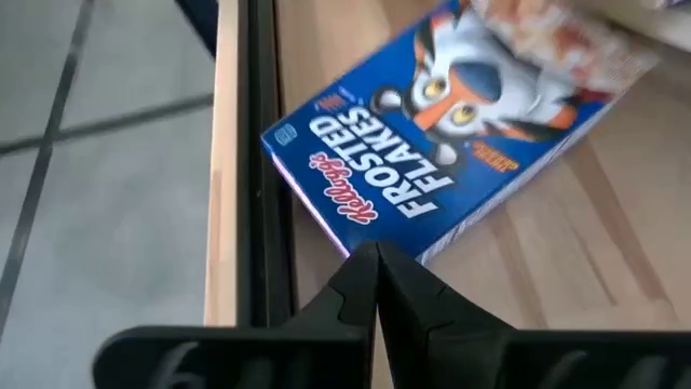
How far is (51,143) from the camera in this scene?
150.3 cm

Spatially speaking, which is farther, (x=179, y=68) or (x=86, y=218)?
(x=179, y=68)

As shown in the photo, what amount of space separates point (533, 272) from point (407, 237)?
0.192ft

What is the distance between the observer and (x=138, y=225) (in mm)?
1247

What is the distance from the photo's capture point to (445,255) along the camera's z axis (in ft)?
0.46

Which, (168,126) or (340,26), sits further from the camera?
(168,126)

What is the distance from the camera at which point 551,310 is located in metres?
0.12

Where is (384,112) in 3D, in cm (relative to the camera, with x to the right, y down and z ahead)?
(1.4, -3.2, 13.1)

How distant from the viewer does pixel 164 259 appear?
3.828 ft

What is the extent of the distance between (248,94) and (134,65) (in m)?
1.83

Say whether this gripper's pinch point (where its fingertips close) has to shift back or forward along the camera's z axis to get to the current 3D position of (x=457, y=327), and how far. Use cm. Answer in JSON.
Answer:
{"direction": "back", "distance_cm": 5.2}

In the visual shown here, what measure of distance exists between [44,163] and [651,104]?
192.2 centimetres

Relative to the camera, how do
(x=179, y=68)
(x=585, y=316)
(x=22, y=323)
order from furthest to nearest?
(x=179, y=68) → (x=22, y=323) → (x=585, y=316)

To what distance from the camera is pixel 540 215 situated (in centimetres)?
13.9

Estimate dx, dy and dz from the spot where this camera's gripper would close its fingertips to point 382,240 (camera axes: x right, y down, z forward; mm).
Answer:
(1, -6, -2)

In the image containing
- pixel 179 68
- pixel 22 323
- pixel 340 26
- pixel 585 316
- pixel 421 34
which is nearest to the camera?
pixel 585 316

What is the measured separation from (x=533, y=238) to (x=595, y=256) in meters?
0.02

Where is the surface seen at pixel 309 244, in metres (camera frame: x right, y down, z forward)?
(-0.016, 0.020, 0.150)

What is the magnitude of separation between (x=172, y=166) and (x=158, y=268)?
395 millimetres

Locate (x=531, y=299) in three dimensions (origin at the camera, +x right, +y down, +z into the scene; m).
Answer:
(0.068, 0.038, 0.128)

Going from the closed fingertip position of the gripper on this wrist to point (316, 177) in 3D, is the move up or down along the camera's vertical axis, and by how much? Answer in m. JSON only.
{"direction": "up", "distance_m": 0.026}

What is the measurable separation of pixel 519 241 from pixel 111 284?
1.37m

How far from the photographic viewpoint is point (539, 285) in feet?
0.42

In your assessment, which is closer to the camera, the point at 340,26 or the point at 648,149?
the point at 648,149

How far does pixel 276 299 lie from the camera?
13.2cm

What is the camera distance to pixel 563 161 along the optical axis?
146 mm

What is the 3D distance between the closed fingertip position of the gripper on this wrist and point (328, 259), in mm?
41
